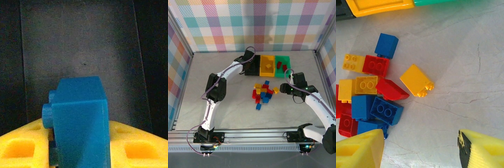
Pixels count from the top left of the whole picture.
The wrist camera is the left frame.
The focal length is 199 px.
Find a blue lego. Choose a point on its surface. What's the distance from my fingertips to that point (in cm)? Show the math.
Where the fingertips would meet: pixel (80, 131), depth ≈ 9.3 cm
Blue lego: pixel (78, 126), depth ≈ 6.8 cm
Forward = object depth − fingertip depth = 6.8 − 9.3 = -2.5 cm
Right of the fingertips ≈ -0.1 cm
Down from the fingertips ≈ -1.1 cm
Distance = √(forward² + right² + down²) = √((-2.5)² + (-0.1)² + (-1.1)²) = 2.7 cm
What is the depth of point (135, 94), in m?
0.160
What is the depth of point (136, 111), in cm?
15.8
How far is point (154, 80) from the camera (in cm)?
14.8
